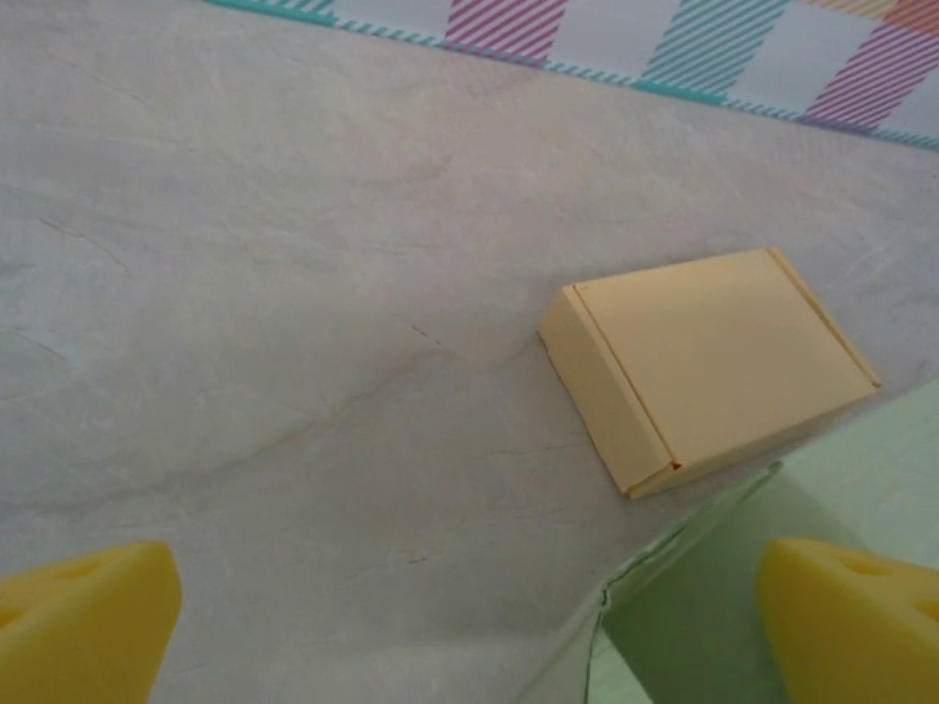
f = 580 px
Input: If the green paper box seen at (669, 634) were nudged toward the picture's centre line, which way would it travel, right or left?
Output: Left.
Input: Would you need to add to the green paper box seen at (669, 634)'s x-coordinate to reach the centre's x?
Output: No.
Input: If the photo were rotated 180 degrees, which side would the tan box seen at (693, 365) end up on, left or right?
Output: Left.
